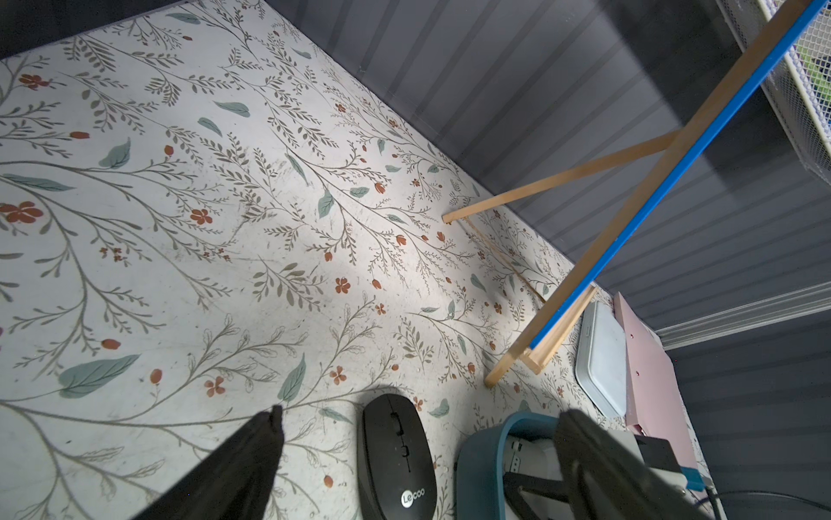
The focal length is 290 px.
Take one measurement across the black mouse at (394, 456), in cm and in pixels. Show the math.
Physical size ~ 5.9 cm
Opposite edges: (358, 456), (431, 456)
Apparent size = 431 - 358 = 73 px
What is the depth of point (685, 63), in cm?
40.8
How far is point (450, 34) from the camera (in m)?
0.437
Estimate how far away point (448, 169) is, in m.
0.512
